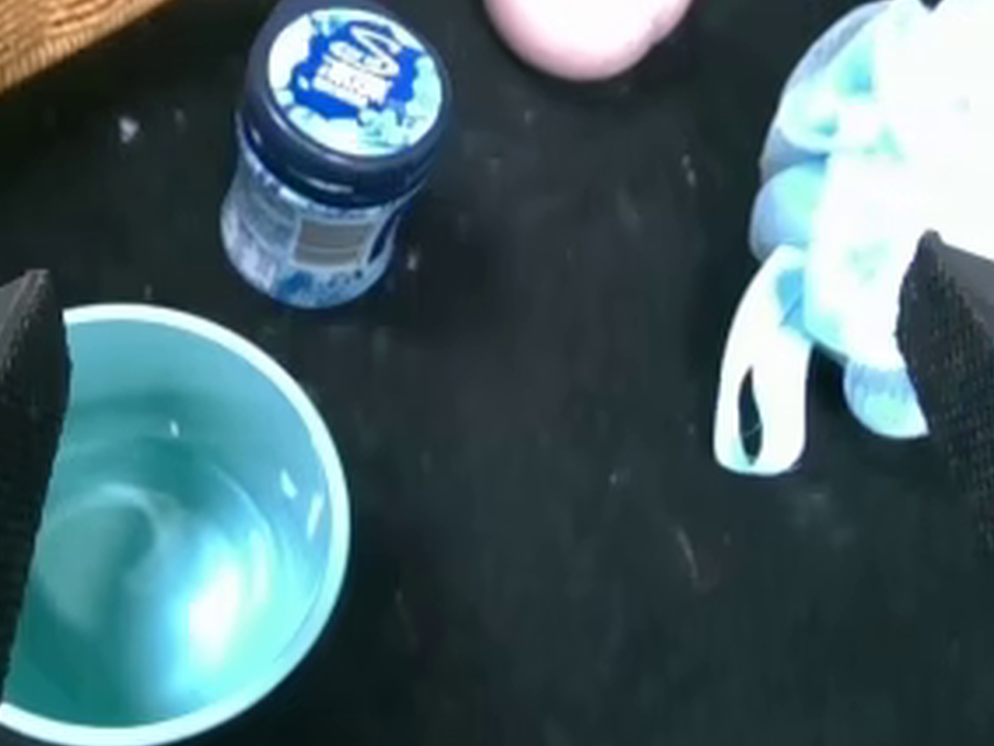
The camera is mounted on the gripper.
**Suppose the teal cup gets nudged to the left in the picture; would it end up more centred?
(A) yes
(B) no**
(B) no

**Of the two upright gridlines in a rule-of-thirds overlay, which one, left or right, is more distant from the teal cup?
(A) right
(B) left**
(A) right

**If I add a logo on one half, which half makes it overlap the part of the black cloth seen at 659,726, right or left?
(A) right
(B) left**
(A) right

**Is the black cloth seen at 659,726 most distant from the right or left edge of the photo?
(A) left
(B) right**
(A) left

